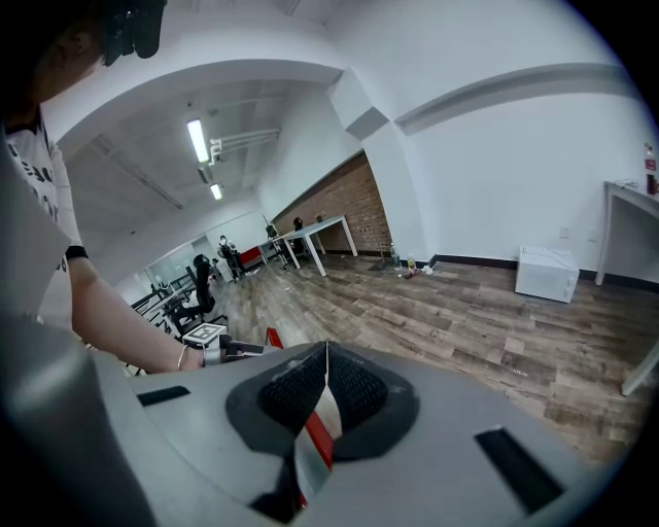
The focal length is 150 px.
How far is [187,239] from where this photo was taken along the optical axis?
4.435 metres

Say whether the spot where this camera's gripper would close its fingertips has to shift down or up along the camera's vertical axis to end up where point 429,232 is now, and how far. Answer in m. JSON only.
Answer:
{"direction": "up", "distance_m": 0.386}

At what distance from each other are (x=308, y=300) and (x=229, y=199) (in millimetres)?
5380

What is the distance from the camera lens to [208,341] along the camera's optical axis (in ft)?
0.692

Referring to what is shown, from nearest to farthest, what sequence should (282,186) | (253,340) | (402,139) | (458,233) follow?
(402,139) → (458,233) → (253,340) → (282,186)

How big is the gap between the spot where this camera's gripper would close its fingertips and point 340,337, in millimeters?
1154

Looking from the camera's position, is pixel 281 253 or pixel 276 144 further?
pixel 281 253

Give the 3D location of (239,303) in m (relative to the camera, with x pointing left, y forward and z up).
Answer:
(1.685, 2.663, -0.719)

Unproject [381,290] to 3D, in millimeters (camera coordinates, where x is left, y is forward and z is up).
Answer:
(-526, 1489, -255)

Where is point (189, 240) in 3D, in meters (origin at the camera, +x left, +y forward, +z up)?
(4.978, 4.464, 0.894)

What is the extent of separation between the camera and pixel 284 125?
2177mm

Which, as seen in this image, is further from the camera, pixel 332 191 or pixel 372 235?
pixel 332 191

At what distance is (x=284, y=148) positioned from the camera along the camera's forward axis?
8.372 feet

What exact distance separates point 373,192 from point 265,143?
3057 mm

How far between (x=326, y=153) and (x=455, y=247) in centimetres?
197.6

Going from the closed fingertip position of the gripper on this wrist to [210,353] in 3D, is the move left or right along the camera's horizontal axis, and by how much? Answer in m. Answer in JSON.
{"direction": "left", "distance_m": 0.181}

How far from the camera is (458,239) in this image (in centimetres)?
124.4

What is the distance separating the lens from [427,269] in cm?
142.9

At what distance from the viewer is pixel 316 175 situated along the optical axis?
2294mm

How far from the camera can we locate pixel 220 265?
4857 mm

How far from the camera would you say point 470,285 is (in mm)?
1021

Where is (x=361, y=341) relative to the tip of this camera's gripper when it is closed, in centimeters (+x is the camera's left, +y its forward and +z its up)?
(-24.4, 92.1, -48.8)

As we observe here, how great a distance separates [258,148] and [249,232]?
10.122 ft

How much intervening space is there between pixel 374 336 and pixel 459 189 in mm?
1409

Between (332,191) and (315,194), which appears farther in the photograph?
(315,194)

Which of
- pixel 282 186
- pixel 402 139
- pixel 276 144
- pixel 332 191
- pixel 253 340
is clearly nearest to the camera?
pixel 402 139

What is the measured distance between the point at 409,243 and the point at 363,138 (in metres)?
1.199
